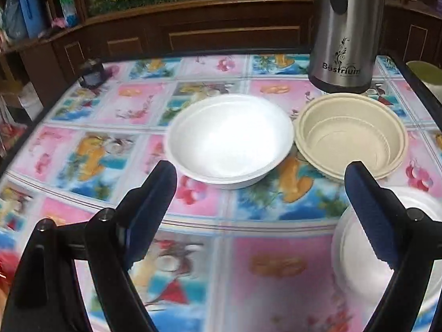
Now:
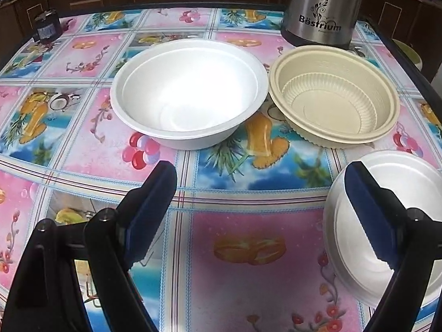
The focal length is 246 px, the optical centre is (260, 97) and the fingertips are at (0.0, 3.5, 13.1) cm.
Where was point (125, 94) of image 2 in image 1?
[176, 145]
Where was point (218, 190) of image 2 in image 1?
[254, 220]
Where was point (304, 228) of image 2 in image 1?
[323, 250]
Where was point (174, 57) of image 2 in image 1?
[216, 111]
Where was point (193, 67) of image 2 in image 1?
[232, 120]
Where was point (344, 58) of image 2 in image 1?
[362, 102]
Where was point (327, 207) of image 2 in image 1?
[337, 231]
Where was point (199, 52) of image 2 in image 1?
[236, 106]
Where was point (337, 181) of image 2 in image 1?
[348, 208]
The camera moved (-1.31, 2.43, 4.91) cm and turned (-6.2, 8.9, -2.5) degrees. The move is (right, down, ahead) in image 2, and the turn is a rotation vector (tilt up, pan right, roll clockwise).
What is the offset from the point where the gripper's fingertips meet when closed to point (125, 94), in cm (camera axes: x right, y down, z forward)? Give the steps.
Match in image 1: (176, 145)
Lens distortion: too large to triangulate
Estimated depth ≈ 20.1 cm
Right of the camera ≈ -12.4 cm
Down from the camera ≈ -0.2 cm
From the fingertips = (right, down, depth) − fingertips = (-12.4, -0.2, 20.1) − (0.0, 3.5, 13.1) = (-12.4, -3.7, 7.0) cm
Between the fingers? no
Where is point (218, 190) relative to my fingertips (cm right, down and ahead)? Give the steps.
Match in image 1: (254, 220)
Lens distortion: too large to triangulate
Estimated depth ≈ 18.8 cm
Right of the camera ≈ -3.4 cm
Down from the camera ≈ 7.6 cm
From the fingertips = (right, down, depth) − fingertips = (-3.4, 7.6, 18.8) − (0.0, 3.5, 13.1) = (-3.4, 4.1, 5.7) cm
Between the fingers? no
